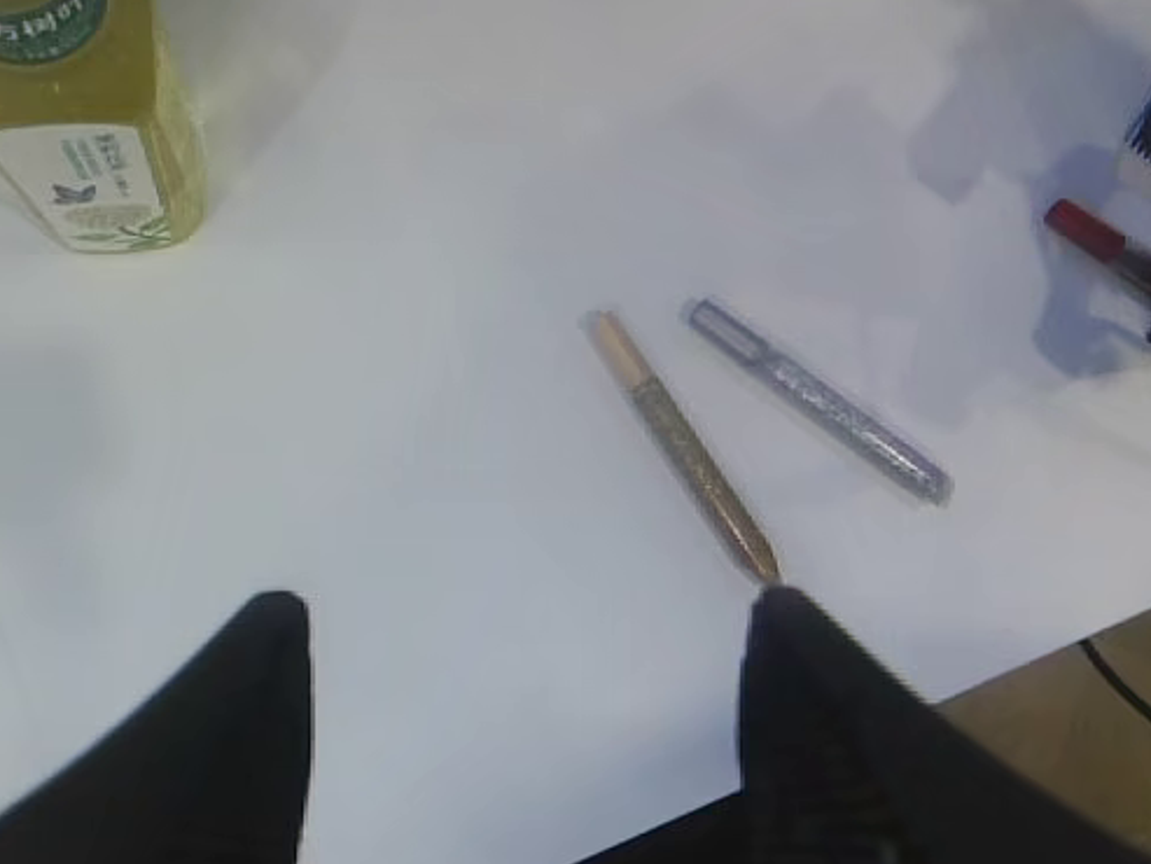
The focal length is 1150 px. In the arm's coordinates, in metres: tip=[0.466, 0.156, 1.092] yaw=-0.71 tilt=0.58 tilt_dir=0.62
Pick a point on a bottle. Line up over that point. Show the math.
Bottle: at (52, 52)
Going straight down, the gripper lands at: (383, 609)
Offset right in the image ≈ -0.099 m
Offset up in the image ≈ 0.146 m
Image right, in the arm's axes = (cos(yaw), sin(yaw)) = (cos(-0.71), sin(-0.71)) = (0.758, -0.652)
Image up, in the arm's axes = (-sin(yaw), cos(yaw)) = (0.652, 0.758)
Move = offset right × image right + offset up × image up = -0.099 × (0.758, -0.652) + 0.146 × (0.652, 0.758) = (0.020, 0.175) m
Target = tip + move = (0.466, 0.156) + (0.020, 0.175) = (0.486, 0.331) m
Length of the move = √(0.020² + 0.175²) = 0.176 m
Lined up before the move (within 0.02 m)? 0.176 ≥ 0.02, so no
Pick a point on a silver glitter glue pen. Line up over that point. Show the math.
Silver glitter glue pen: at (846, 421)
Going straight down, the gripper lands at: (383, 609)
Offset right in the image ≈ 0.185 m
Offset up in the image ≈ 0.077 m
Image right, in the arm's axes = (cos(yaw), sin(yaw)) = (cos(-0.71), sin(-0.71)) = (0.758, -0.652)
Image up, in the arm's axes = (-sin(yaw), cos(yaw)) = (0.652, 0.758)
Move = offset right × image right + offset up × image up = 0.185 × (0.758, -0.652) + 0.077 × (0.652, 0.758) = (0.190, -0.062) m
Target = tip + move = (0.466, 0.156) + (0.190, -0.062) = (0.656, 0.094) m
Length of the move = √(0.190² + (-0.062)²) = 0.200 m
Lined up before the move (within 0.02 m)? 0.200 ≥ 0.02, so no
